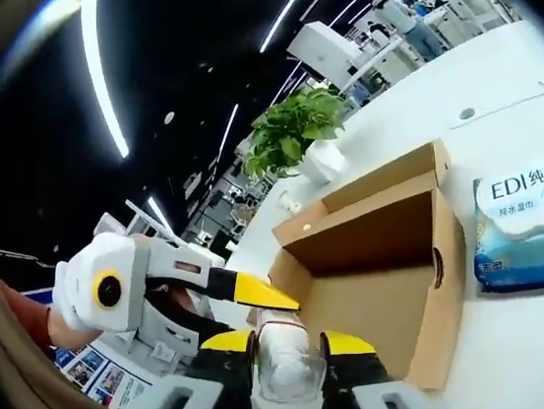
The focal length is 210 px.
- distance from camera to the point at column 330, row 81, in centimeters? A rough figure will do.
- Roughly 449 cm.
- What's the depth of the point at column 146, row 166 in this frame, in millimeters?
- 3229 mm from the camera.
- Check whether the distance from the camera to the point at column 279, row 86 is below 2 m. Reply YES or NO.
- NO.
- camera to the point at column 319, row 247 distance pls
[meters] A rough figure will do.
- The point at column 319, row 247 sits about 0.30 m away.
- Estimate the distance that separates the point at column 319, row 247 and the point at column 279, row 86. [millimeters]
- Around 5934 mm, point to point.
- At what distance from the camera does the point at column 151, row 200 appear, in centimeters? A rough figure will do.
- The depth is 393 cm.
